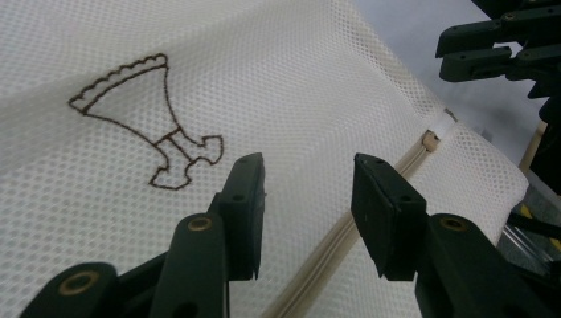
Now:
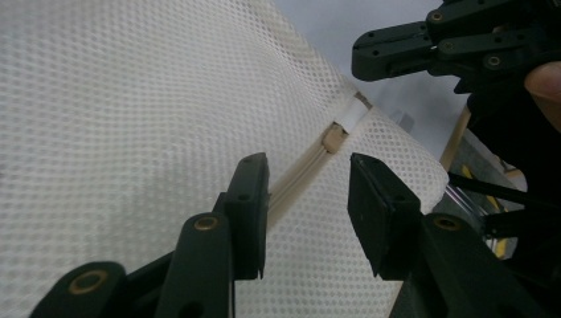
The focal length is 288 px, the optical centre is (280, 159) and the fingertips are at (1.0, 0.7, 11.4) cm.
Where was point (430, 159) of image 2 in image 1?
[512, 164]
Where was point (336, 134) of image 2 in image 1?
[432, 138]
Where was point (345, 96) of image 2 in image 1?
[437, 110]
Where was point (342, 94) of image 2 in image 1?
[434, 108]
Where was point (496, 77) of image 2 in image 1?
out of view
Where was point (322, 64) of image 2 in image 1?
[417, 84]
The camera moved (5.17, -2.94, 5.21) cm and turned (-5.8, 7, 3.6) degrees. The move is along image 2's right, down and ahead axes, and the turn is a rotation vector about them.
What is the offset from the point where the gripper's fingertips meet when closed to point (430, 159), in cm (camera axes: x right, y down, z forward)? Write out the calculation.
Match in image 1: (512, 164)
Lens distortion: small
Corrected for the turn = (512, 164) rotated by (5.8, -7, -3.6) degrees = (459, 123)
Parallax in y = 123 - 159 = -36 px
Pixels from centre = 123 - 159 = -36 px
Depth = (focal length * move down - pixels from centre * move ahead) / parallax = (288 * (-2.94) - (-36) * 5.21) / (-36) = (-846.72 - (-187.56)) / (-36) = -659.16 / (-36) = 18.3 cm
Right of the camera = (x - centre x) * depth / focal length = (430 - 280) * 18.3 / 288 = 9.5 cm
Down from the camera = (y - centre y) * depth / focal length = (159 - 159) * 18.3 / 288 = 0.0 cm
From the fingertips = (right, down, depth) - fingertips = (9.5, 0.0, 18.3) - (1.0, 0.7, 11.4) = (8.5, -0.7, 6.9) cm
Between the fingers? no
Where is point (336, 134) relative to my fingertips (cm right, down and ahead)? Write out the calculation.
Match in image 1: (432, 138)
Lens distortion: small
Corrected for the turn = (432, 138) rotated by (5.8, -7, -3.6) degrees = (389, 102)
Parallax in x = 389 - 336 = 53 px
Pixels from centre = 389 - 280 = 109 px
Depth = (focal length * move right - pixels from centre * move ahead) / parallax = (288 * 5.17 - 109 * 5.21) / 53 = (1488.96 - 567.89) / 53 = 921.07 / 53 = 17.4 cm
Right of the camera = (x - centre x) * depth / focal length = (336 - 280) * 17.4 / 288 = 3.4 cm
Down from the camera = (y - centre y) * depth / focal length = (134 - 159) * 17.4 / 288 = -1.5 cm
From the fingertips = (right, down, depth) - fingertips = (3.4, -1.5, 17.4) - (1.0, 0.7, 11.4) = (2.4, -2.2, 6.0) cm
Between the fingers? no
